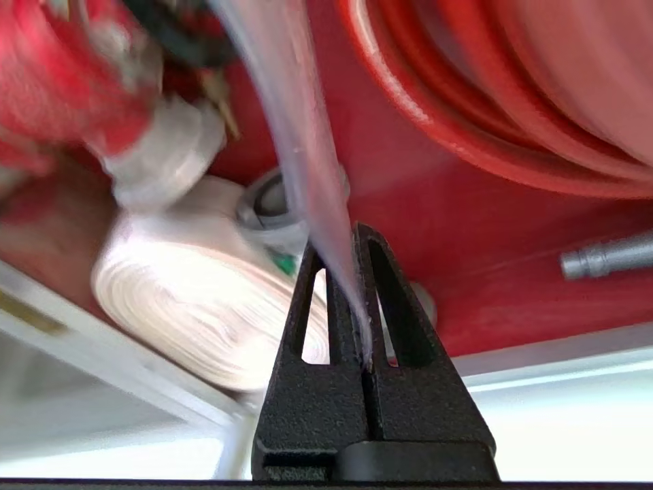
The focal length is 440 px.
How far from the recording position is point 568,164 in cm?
30.2

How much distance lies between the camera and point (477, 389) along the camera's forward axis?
423mm

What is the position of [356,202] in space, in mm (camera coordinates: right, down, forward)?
(33, -47, 490)

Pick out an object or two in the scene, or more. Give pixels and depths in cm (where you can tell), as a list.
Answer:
- card [300, 136]
- valve [42, 82]: 25.3 cm

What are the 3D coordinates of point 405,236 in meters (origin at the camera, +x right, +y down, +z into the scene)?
(0.093, -0.010, 0.530)

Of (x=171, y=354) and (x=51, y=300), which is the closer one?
(x=51, y=300)

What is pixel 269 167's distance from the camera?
1.484 feet

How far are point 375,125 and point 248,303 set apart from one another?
209 millimetres

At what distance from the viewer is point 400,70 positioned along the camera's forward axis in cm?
26.9

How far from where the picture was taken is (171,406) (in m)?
0.526

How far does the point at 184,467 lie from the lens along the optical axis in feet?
2.109

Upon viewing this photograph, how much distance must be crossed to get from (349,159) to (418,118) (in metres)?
0.168

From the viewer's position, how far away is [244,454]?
508 millimetres

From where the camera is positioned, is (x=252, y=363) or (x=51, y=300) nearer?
(x=51, y=300)

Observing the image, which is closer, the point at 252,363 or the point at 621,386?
the point at 621,386

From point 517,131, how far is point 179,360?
0.412 metres

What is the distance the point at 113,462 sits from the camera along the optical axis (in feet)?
2.379

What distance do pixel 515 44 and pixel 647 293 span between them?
0.356 meters
